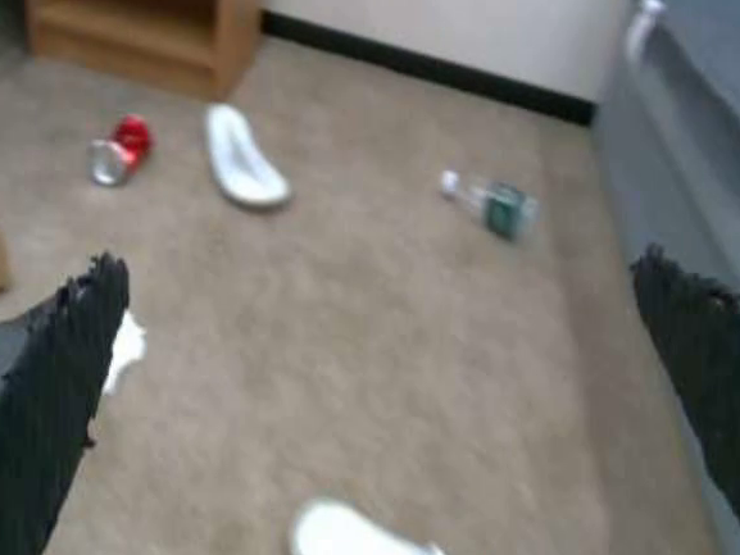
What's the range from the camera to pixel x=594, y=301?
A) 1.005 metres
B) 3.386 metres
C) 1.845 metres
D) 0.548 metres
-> A
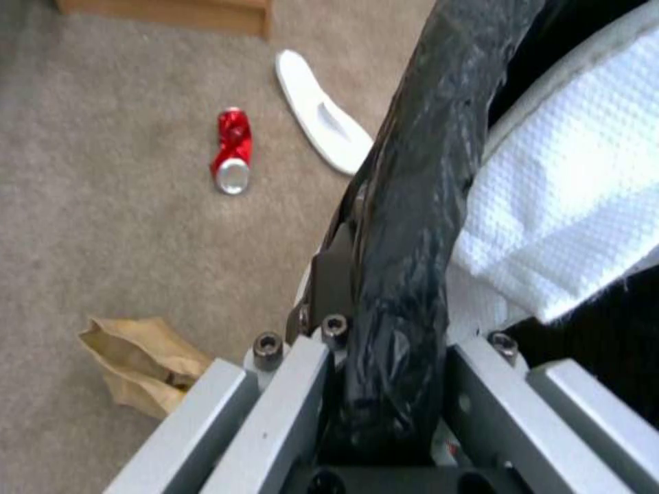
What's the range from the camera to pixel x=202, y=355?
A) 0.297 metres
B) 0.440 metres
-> B
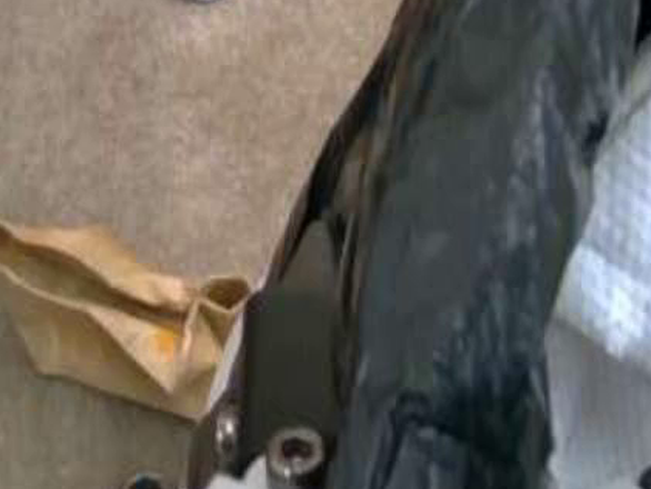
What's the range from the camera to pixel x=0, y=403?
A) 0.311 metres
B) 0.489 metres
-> B
